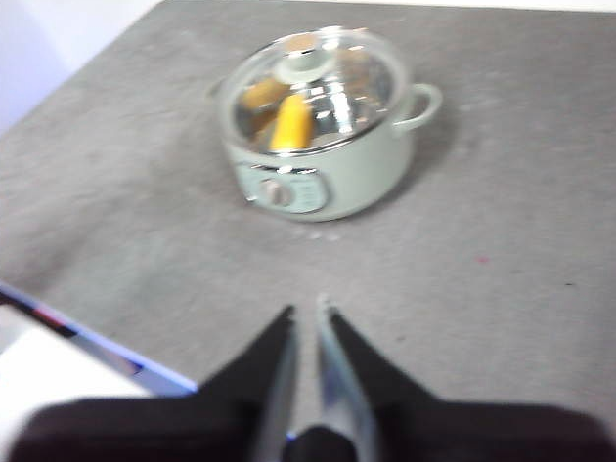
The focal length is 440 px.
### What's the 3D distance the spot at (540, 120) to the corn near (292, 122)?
33.8 centimeters

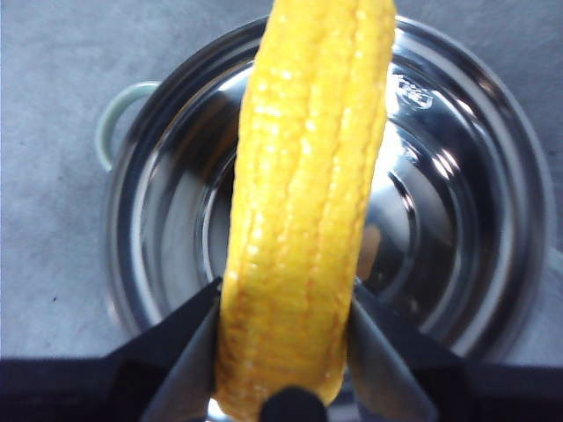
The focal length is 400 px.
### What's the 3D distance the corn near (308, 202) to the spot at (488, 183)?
14.7 centimeters

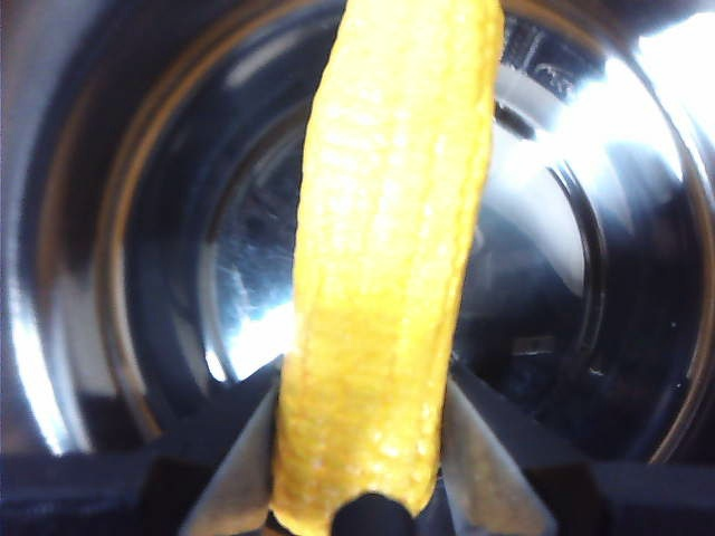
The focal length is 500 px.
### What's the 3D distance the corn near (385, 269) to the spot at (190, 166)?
9.9 centimeters

